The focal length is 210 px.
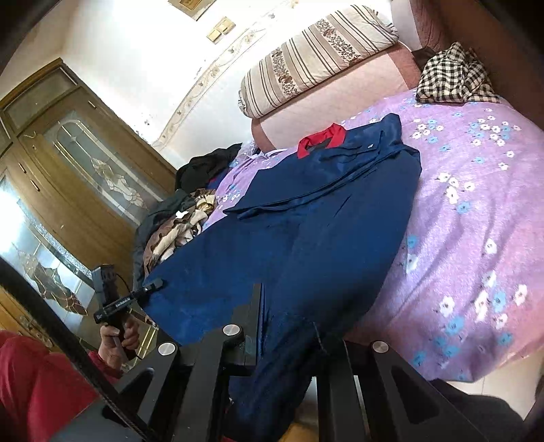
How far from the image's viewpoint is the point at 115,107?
1.11 m

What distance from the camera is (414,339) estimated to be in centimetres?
14.8

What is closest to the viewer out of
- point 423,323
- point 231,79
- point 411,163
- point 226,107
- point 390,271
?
point 423,323

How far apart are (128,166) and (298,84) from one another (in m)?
1.26

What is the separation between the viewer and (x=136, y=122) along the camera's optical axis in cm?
125.1

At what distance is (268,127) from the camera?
2.670ft

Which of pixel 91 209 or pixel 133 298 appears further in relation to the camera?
pixel 91 209

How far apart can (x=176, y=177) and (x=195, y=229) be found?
20.78 inches

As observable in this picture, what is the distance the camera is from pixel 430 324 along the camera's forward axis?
0.470 feet

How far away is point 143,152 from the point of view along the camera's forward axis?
128.2 cm

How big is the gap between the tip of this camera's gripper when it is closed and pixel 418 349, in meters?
0.16

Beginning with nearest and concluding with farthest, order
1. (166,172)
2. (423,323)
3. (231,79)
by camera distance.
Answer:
(423,323), (231,79), (166,172)

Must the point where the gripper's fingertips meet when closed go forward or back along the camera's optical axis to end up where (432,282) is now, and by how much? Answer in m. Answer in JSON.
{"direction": "forward", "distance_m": 0.034}

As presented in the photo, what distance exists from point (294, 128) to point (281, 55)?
0.36 m

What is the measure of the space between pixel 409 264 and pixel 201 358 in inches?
8.90

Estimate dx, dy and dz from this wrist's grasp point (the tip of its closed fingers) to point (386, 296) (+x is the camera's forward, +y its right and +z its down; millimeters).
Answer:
(68, 128, 30)

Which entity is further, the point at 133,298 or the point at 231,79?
the point at 231,79

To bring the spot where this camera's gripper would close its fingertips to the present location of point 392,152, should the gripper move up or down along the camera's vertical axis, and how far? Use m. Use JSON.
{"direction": "up", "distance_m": 0.177}

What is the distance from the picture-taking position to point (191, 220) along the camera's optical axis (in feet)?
2.60

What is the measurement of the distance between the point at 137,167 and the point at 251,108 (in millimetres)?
1002

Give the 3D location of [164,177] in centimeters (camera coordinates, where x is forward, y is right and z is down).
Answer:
(138.6, -78.5, -43.8)

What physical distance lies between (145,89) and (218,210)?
1189mm

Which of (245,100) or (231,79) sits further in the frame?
(231,79)

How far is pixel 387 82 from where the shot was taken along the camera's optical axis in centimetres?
48.6

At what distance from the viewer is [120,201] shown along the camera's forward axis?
1.14 meters

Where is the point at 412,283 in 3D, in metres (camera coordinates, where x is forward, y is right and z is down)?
(0.182, 0.153, 0.051)

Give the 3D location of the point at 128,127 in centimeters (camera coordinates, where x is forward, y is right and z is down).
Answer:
(120.4, -110.5, -84.8)
